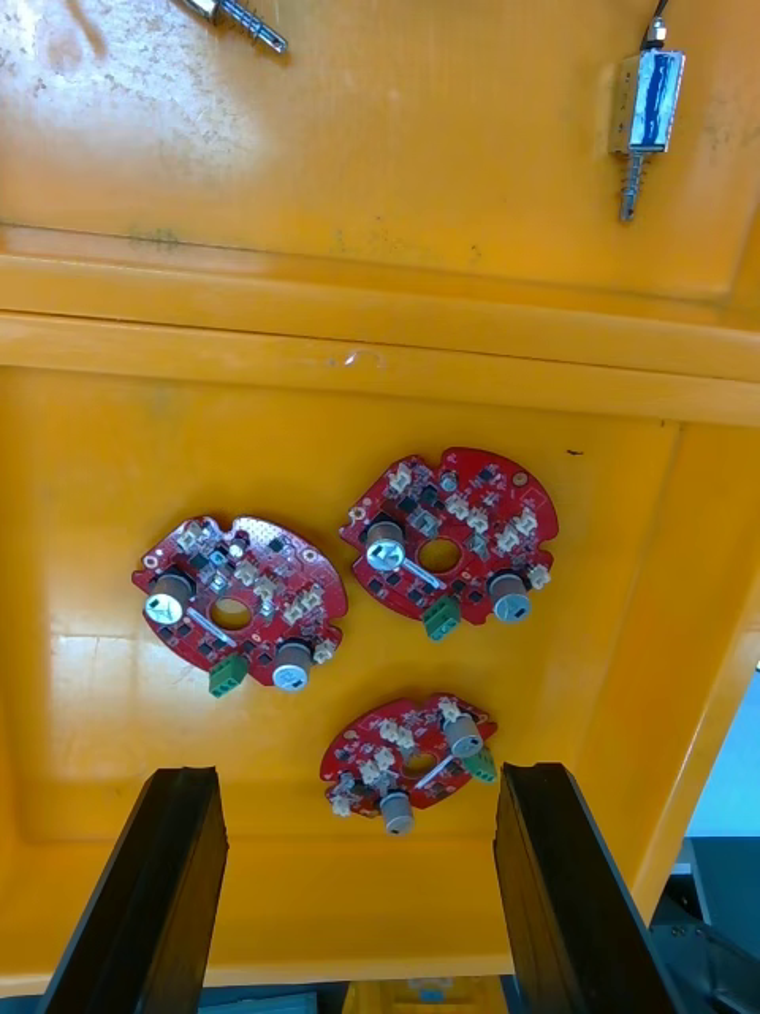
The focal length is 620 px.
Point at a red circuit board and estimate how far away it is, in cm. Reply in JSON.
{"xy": [252, 561], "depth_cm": 26.6}
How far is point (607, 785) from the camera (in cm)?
32.2
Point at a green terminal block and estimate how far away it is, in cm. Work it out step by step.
Location: (228, 674)
Endpoints: (209, 688), (246, 661)
Apparent span = sqrt((246 - 209)^2 + (688 - 661)^2) = 46 px
Physical span ≈ 2.0 cm
Distance from the camera = focal length * physical span / apparent span = 620 * 2.0 / 46 = 27.0 cm
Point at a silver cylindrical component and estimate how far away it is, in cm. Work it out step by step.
Location: (396, 811)
Endpoints: (391, 793), (403, 834)
Apparent span = sqrt((403 - 391)^2 + (834 - 793)^2) = 43 px
Physical span ≈ 2.3 cm
Distance from the camera = focal length * physical span / apparent span = 620 * 2.3 / 43 = 33.2 cm
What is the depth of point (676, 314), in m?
0.24
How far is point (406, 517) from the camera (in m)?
0.27
